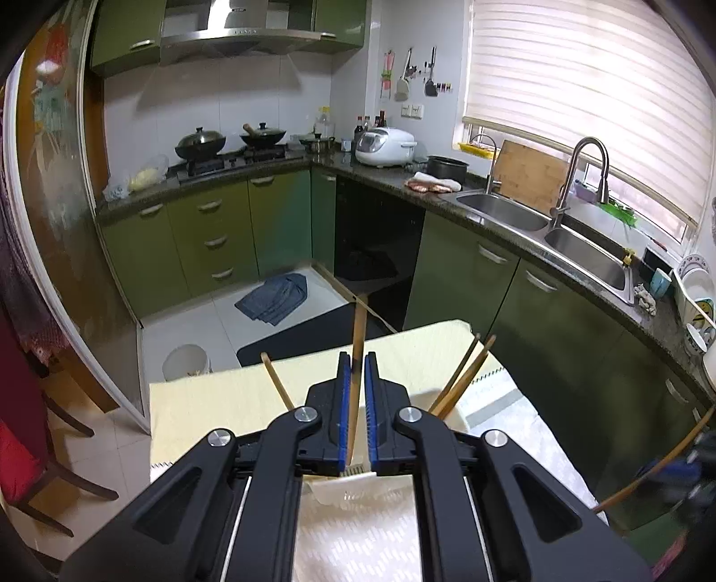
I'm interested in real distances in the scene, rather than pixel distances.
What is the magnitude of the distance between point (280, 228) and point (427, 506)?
1.739 metres

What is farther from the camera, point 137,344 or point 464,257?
point 137,344

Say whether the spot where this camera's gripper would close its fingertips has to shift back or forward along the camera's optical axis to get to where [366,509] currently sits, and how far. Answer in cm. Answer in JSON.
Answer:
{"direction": "forward", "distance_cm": 13.4}

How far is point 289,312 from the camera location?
1610mm

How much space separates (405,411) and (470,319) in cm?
99.4

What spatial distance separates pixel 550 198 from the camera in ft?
3.163

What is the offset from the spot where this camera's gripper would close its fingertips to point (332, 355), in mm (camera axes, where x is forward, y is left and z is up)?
(335, 40, -71)

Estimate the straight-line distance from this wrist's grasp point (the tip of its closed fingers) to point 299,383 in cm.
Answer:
31.9

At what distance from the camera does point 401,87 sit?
1.394 meters

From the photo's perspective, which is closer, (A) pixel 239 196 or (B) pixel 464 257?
(B) pixel 464 257

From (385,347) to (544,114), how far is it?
1.342m

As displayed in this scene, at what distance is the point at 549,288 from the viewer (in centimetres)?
66.4

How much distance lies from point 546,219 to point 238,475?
1.311 metres

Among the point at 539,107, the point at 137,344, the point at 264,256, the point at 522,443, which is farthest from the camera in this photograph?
the point at 264,256

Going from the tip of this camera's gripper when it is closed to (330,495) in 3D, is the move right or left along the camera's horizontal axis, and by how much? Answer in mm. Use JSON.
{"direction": "left", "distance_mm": 24}

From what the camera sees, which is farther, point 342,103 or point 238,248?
point 342,103

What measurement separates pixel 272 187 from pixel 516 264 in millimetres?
1320

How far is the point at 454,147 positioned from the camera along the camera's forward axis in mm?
1328

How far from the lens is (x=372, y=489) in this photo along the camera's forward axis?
0.233 metres

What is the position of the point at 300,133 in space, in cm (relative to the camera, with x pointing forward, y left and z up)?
(186.7, 43.6, 125.9)

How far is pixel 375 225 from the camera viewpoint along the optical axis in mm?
1263

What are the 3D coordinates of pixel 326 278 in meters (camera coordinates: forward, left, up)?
(1.876, 0.197, 0.105)

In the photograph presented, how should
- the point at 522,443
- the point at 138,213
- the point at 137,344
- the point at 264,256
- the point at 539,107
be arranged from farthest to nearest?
1. the point at 264,256
2. the point at 137,344
3. the point at 138,213
4. the point at 539,107
5. the point at 522,443

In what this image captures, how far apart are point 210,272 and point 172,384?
1.298 meters

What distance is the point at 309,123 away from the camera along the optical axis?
1.869 metres

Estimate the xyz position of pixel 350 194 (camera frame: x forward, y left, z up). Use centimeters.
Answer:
(131.9, 2.6, 50.0)

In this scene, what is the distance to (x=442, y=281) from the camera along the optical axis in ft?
3.415
